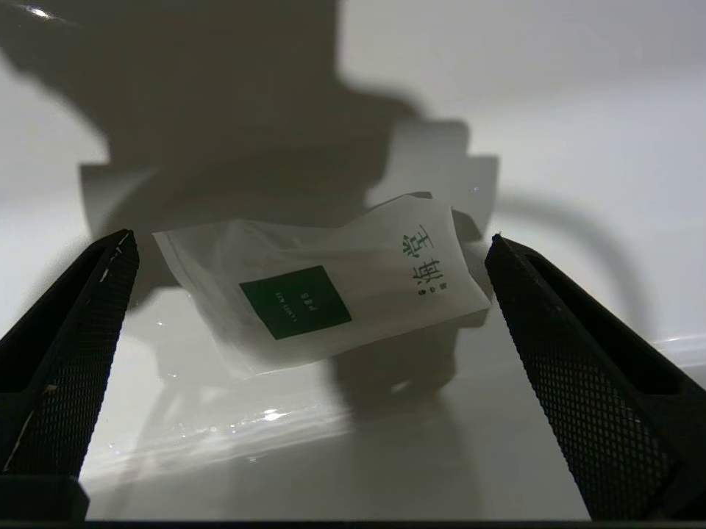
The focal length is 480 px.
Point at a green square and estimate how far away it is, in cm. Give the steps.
Location: (294, 298)
Edges: (256, 312), (337, 293)
Apparent span = √((337 − 256)² + (312 − 293)²) = 83 px
Real span ≈ 2.7 cm
Distance from the camera = focal length × real span ÷ apparent span = 480 × 2.7 ÷ 83 = 15.6 cm
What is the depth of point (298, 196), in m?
0.154
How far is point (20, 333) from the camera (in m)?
0.082
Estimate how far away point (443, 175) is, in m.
0.155
